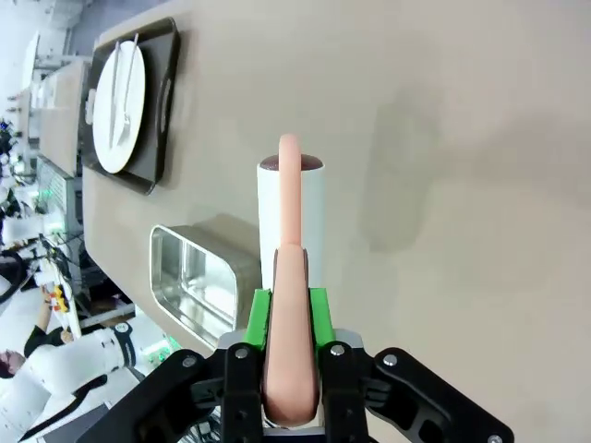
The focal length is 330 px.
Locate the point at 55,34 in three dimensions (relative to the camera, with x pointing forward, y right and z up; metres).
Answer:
(3.113, -3.252, 2.616)

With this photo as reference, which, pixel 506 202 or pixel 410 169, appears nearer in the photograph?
pixel 506 202

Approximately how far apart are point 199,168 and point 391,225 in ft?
0.915

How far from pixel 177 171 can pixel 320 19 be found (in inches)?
11.73

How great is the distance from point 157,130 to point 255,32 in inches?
8.02

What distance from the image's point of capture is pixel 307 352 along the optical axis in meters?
0.109

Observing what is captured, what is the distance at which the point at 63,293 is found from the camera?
1.654 meters

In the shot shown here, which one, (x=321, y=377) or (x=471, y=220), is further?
(x=471, y=220)

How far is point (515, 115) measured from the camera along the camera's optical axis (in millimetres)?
212

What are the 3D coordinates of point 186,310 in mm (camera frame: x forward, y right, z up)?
(465, -163, -121)

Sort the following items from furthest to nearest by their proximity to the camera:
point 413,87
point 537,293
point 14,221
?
point 14,221
point 413,87
point 537,293

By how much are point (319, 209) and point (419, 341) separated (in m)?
0.176

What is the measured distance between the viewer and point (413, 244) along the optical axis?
0.282m

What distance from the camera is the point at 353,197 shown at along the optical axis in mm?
312

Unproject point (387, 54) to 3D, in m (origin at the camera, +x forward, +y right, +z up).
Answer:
(0.268, 0.082, 0.157)

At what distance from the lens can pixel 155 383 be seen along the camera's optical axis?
0.089 metres

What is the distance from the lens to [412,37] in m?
0.251

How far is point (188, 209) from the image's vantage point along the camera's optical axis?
0.471 meters

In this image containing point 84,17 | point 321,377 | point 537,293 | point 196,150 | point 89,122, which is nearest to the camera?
point 321,377

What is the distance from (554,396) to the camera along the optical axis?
0.207 m

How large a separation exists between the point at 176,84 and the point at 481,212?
0.447 metres

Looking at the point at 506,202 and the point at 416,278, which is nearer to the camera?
the point at 506,202

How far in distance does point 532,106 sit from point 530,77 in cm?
2.5
